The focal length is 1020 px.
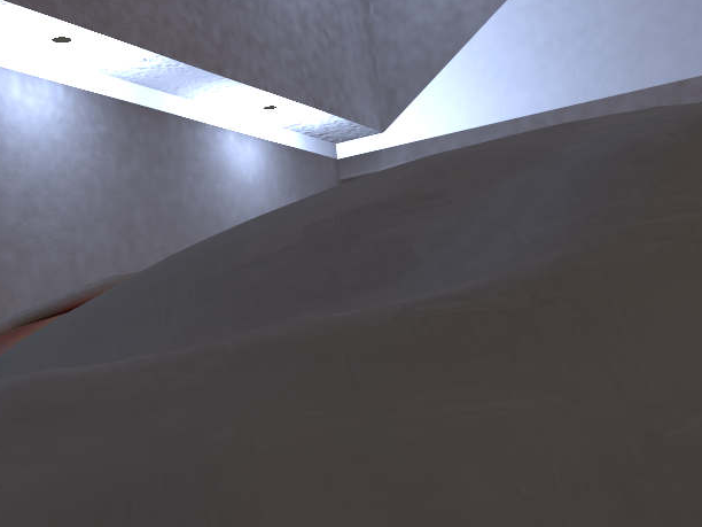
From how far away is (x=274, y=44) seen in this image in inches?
133

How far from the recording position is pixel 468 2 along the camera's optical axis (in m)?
3.84

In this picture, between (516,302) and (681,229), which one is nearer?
(516,302)

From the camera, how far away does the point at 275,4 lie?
135 inches

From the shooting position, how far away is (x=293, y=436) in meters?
0.24

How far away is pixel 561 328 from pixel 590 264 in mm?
26

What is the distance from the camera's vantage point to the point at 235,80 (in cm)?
316

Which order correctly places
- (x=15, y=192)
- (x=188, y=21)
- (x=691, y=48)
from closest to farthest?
1. (x=15, y=192)
2. (x=188, y=21)
3. (x=691, y=48)

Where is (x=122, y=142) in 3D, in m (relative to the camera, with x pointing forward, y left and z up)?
(3.01, 0.67, 0.35)

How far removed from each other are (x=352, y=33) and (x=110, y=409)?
3.75 meters

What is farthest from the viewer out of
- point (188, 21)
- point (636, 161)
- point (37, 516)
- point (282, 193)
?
point (282, 193)

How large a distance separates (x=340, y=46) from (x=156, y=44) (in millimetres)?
1079

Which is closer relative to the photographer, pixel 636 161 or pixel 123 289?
pixel 636 161

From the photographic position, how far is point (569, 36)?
363 centimetres

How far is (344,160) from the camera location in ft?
13.4

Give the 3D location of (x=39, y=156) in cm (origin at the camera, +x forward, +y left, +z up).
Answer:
(272, 82, 28)

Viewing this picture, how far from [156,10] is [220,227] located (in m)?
0.78

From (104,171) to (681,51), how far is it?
6.43 ft

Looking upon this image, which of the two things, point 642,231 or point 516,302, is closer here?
point 516,302

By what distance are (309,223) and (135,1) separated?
255cm

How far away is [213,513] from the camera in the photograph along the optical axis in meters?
0.23

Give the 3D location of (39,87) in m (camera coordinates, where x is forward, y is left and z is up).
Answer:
(2.76, 0.83, 0.47)

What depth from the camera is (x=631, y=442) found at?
237 mm
